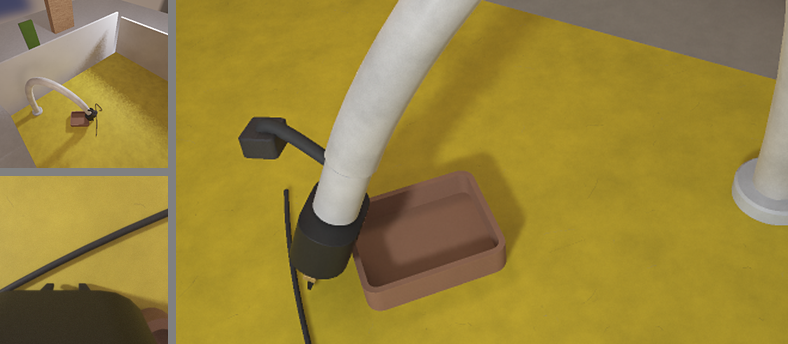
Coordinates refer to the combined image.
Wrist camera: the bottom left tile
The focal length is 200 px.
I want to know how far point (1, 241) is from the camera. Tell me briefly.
The photo places point (1, 241) at a depth of 175 mm.
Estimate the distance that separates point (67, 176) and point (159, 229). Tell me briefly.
Point (67, 176) and point (159, 229) sit about 90 mm from each other.
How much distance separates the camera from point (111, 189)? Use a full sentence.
Relative to the camera, point (111, 189) sits at a depth of 166 mm.
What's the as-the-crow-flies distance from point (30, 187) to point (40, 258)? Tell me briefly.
The straight-line distance between point (30, 187) and point (40, 258) is 64 mm.
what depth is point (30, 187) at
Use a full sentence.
As far as I can tell, point (30, 187) is 174 mm from the camera.
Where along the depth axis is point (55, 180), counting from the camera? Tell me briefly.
Point (55, 180) is at a depth of 171 mm.
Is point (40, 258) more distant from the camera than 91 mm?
yes
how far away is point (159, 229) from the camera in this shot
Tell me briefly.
The photo places point (159, 229) at a depth of 161 mm.
